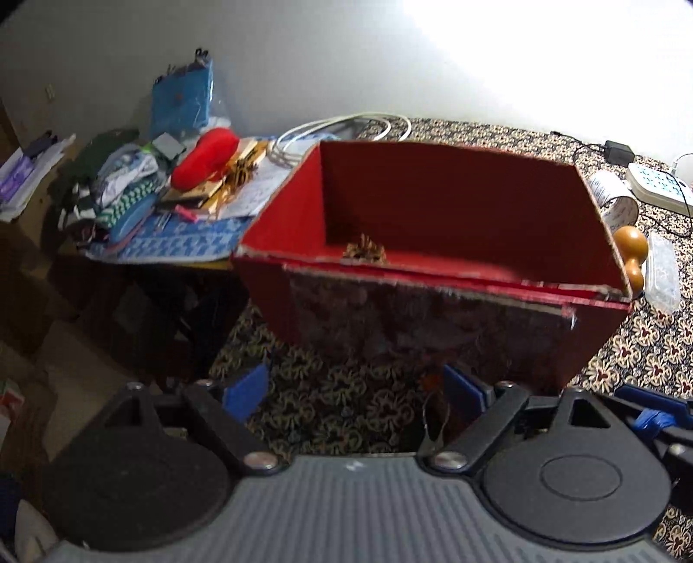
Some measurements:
How much more remote from the camera is the red cushion at (205, 156) than the red open box at (433, 208)? Report lengths in cm. Roughly is fine. Don't use digits.
seventeen centimetres

Tell me which of the spot at pixel (240, 272) and the blue pouch at (182, 100) is more distant from the lens.
the blue pouch at (182, 100)

how about the spot at pixel (294, 44), is it farther than 40 centimetres from the camera
Reply YES or NO.
YES

Straight-line distance, the red open box at (433, 208) to the red cushion at (205, 156)? Report lengths in cm. Roughly is fine. Don't use digits.
forty-three centimetres

How much distance separates the camera from the spot at pixel (257, 56)? Report lengths in cm. Roughly is fine. Don't use digits.
fifty-nine centimetres

